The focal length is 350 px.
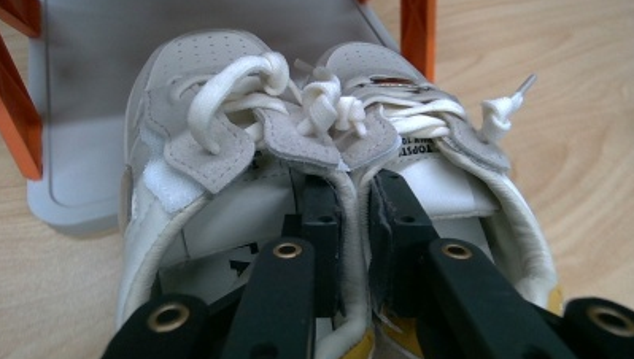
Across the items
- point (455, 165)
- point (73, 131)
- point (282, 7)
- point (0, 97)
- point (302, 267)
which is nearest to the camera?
point (302, 267)

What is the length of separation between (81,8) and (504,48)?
33.4 centimetres

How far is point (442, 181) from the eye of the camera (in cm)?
10.8

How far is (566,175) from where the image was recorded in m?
0.234

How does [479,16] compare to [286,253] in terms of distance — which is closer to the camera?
[286,253]

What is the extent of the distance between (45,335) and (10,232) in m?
0.056

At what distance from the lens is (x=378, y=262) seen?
0.084 metres

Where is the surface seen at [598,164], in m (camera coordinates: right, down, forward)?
(0.201, -0.011, 0.243)

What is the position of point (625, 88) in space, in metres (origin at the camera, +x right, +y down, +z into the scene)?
(0.266, -0.079, 0.294)

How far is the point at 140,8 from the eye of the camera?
0.248 m

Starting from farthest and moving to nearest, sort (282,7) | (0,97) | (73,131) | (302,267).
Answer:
(282,7) > (73,131) > (0,97) > (302,267)

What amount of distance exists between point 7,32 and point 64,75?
0.221 feet

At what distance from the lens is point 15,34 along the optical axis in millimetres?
229

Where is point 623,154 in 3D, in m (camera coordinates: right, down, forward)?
(0.227, -0.018, 0.252)

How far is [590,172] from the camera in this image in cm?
23.8

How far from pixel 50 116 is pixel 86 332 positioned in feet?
0.397

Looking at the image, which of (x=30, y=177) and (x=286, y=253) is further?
(x=30, y=177)

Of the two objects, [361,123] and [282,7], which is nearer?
[361,123]

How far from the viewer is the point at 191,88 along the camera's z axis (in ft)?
0.355

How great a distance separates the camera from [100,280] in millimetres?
163

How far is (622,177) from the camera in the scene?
0.240 m

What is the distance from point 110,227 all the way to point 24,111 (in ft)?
0.243

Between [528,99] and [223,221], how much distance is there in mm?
270
